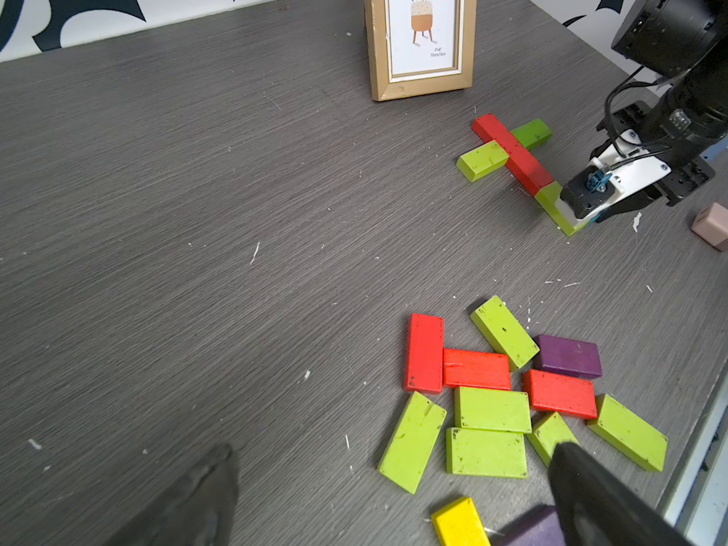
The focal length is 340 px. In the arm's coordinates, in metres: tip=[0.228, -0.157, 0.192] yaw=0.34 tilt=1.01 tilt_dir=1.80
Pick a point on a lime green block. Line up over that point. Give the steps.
Lime green block: at (619, 427)
Going straight down, the gripper lands at: (350, 479)
Error right in the image ≈ 0.221 m
Error up in the image ≈ 0.034 m
Image right, in the arm's axes = (cos(yaw), sin(yaw)) = (cos(0.34), sin(0.34)) = (0.943, 0.333)
Image up, in the arm's axes = (-sin(yaw), cos(yaw)) = (-0.333, 0.943)
Move = error right × image right + error up × image up = 0.221 × (0.943, 0.333) + 0.034 × (-0.333, 0.943) = (0.197, 0.106) m
New position = tip + move = (0.228, -0.157) + (0.197, 0.106) = (0.425, -0.051) m
Distance to move = √(0.197² + 0.106²) = 0.224 m
Lined up before the move (within 0.02 m)? 0.224 ≥ 0.02, so no
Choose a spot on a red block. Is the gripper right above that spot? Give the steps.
Red block: at (558, 392)
Going straight down, the gripper lands at: (350, 479)
Error right in the image ≈ 0.170 m
Error up in the image ≈ 0.059 m
Image right, in the arm's axes = (cos(yaw), sin(yaw)) = (cos(0.34), sin(0.34)) = (0.943, 0.333)
Image up, in the arm's axes = (-sin(yaw), cos(yaw)) = (-0.333, 0.943)
Move = error right × image right + error up × image up = 0.170 × (0.943, 0.333) + 0.059 × (-0.333, 0.943) = (0.141, 0.112) m
New position = tip + move = (0.228, -0.157) + (0.141, 0.112) = (0.369, -0.045) m
Distance to move = √(0.141² + 0.112²) = 0.180 m
Lined up (within 0.02 m)? 0.180 ≥ 0.02, so no
